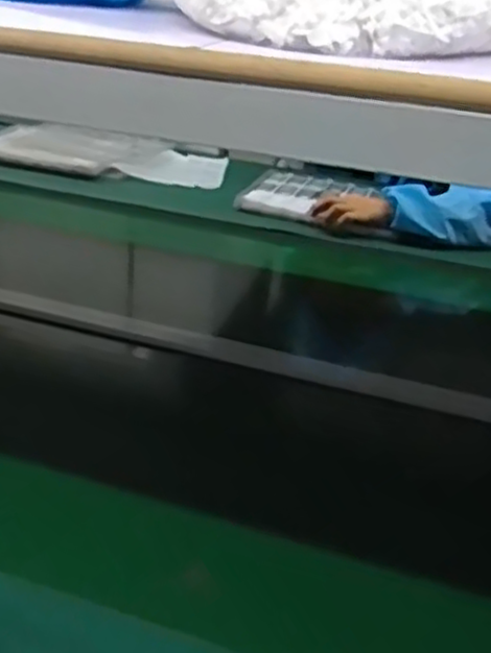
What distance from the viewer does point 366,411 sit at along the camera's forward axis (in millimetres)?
2235

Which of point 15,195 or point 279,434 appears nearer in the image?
point 15,195

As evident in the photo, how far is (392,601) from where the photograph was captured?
67.4 centimetres

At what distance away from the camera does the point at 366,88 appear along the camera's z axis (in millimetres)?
420

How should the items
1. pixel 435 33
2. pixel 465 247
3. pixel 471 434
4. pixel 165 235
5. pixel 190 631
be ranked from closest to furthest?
pixel 435 33
pixel 190 631
pixel 465 247
pixel 165 235
pixel 471 434

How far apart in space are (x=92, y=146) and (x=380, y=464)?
46.59 inches

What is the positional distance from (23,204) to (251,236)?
559 mm

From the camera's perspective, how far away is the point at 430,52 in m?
0.46

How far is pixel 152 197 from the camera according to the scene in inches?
65.56

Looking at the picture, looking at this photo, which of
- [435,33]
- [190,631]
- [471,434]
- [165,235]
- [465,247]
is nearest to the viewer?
[435,33]

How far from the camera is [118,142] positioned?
5.967ft

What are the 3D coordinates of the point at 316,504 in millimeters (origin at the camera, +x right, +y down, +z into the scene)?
(190, 477, 2205)

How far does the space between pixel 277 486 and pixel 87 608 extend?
61.44 inches

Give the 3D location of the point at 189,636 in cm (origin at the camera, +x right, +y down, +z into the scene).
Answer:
(-4.5, 24.5, 65.5)

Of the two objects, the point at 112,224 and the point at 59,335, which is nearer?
the point at 112,224

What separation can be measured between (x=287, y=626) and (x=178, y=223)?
1.12m

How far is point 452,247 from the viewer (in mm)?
1465

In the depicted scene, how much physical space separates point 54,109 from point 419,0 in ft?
6.79

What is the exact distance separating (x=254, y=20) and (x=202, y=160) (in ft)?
4.75

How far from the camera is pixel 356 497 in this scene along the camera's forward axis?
7.294 feet

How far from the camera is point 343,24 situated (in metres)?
0.45

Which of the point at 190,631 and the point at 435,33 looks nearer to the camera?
the point at 435,33

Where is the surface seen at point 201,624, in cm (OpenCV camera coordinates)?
(-3.7, 23.9, 66.4)
